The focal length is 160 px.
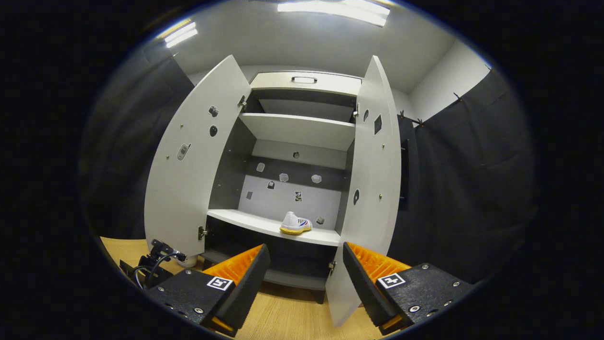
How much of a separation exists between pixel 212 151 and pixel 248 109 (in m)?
0.304

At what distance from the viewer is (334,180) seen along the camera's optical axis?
0.753m

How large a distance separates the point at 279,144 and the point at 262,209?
40.6 cm

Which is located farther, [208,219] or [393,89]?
[393,89]

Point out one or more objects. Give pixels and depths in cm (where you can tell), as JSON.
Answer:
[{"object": "shelf", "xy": [262, 224]}, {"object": "booth wall", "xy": [456, 189]}, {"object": "shoe cabinet", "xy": [303, 131], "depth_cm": 66.4}]

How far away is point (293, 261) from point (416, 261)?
0.791 m

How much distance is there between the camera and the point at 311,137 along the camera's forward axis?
0.716 metres

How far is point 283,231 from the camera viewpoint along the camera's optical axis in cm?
43.6

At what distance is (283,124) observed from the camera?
625 millimetres

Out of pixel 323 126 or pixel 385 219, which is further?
pixel 323 126

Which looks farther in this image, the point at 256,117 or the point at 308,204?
the point at 308,204

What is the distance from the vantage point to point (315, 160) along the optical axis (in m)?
0.789

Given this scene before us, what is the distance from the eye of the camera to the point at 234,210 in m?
0.686

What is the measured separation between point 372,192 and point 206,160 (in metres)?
0.489

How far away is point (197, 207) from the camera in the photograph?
0.411 meters

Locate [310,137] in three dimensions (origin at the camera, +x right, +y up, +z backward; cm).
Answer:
(3.9, 17.4, -71.8)

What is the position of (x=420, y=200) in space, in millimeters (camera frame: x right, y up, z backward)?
(830, -238, -823)

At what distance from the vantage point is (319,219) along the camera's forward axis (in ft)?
2.325
